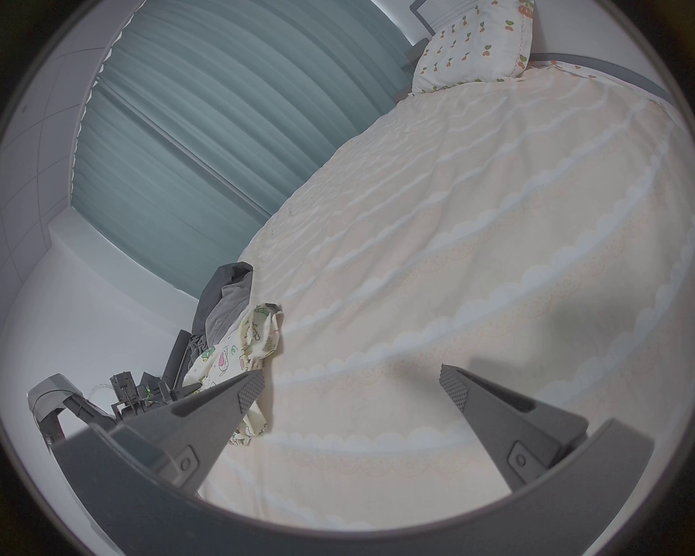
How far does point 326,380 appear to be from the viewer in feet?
0.59

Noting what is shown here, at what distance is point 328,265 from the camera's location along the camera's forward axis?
0.30m

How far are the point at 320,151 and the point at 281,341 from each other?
1.39 m

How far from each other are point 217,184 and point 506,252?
5.764 ft

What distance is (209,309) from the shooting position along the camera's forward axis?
564 mm

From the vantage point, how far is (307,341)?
234mm

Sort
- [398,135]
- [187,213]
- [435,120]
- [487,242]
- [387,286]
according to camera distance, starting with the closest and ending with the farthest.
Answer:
1. [487,242]
2. [387,286]
3. [435,120]
4. [398,135]
5. [187,213]

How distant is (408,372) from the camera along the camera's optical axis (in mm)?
134

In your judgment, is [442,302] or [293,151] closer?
[442,302]

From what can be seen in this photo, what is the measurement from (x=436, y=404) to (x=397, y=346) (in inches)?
2.20

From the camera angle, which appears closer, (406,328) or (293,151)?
(406,328)

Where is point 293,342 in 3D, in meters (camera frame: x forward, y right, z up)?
(0.254, -0.077, -0.090)

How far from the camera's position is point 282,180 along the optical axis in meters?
1.31

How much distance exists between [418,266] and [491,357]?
4.15 inches

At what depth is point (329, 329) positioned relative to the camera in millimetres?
220

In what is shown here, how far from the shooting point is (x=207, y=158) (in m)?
1.07

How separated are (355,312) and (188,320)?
2638 millimetres

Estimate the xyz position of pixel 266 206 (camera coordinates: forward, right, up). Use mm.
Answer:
(1431, -675, 604)

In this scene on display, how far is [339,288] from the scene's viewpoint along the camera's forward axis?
25.1 centimetres

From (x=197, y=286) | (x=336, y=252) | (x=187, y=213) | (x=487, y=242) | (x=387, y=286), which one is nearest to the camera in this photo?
(x=487, y=242)

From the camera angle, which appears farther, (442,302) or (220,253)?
(220,253)

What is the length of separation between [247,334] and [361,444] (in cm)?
23.9

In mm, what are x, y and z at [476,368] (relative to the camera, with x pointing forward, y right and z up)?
(104, 87, -60)
